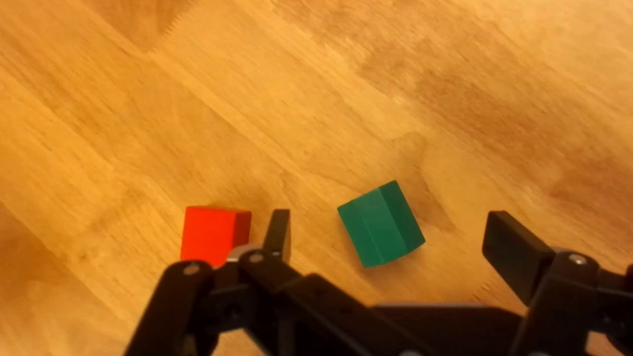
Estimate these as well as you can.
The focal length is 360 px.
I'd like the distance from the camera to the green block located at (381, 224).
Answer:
0.193 m
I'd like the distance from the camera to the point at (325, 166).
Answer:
0.237 m
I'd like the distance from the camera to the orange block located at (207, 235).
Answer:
0.217 m
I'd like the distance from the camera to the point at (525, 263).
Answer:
0.129 m
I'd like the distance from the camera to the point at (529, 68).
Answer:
0.222 m
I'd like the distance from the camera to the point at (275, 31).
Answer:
0.247 m
